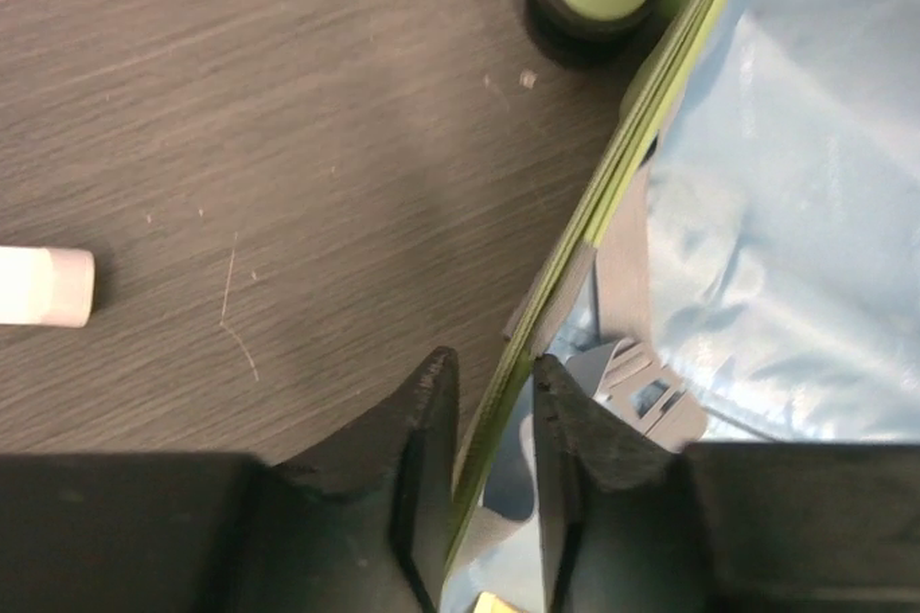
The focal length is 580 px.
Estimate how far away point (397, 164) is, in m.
0.257
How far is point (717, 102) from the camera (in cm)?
26.3
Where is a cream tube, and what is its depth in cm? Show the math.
Location: (0, 284)
Edge pixels: (10, 323), (13, 248)
Span in pixels = √((13 - 10)² + (323 - 248)²) = 75 px
Actual span ≈ 2.8 cm
Depth = focal length · actual span / span in pixels = 580 · 2.8 / 75 = 21.7 cm
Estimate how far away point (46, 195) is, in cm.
23.4
